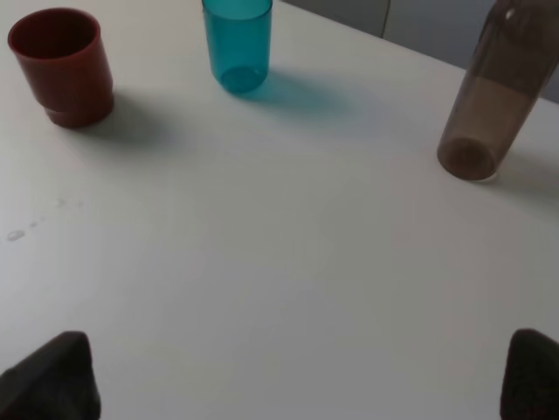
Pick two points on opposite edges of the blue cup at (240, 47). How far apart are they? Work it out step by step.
Real size: about 6.2 cm
Opposite edges: (208, 47), (269, 47)
Apparent size = 269 - 208 = 61 px
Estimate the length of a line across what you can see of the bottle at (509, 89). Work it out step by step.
Real size: about 5.8 cm
Opposite edges: (467, 73), (536, 99)
Apparent size = sqrt((536 - 467)^2 + (99 - 73)^2) = 74 px
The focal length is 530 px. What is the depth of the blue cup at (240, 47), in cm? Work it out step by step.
Distance from the camera = focal length * real size / apparent size = 530 * 6.2 / 61 = 53.9 cm
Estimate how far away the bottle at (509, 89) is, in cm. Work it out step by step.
Distance from the camera = focal length * real size / apparent size = 530 * 5.8 / 74 = 41.5 cm
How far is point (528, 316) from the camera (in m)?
0.44
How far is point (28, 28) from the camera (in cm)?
48.7
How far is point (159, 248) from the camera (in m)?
0.46
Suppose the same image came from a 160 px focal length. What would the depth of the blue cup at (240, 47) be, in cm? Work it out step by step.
Distance from the camera = focal length * real size / apparent size = 160 * 6.2 / 61 = 16.3 cm
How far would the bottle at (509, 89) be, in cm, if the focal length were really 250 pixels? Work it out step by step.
Distance from the camera = focal length * real size / apparent size = 250 * 5.8 / 74 = 19.6 cm
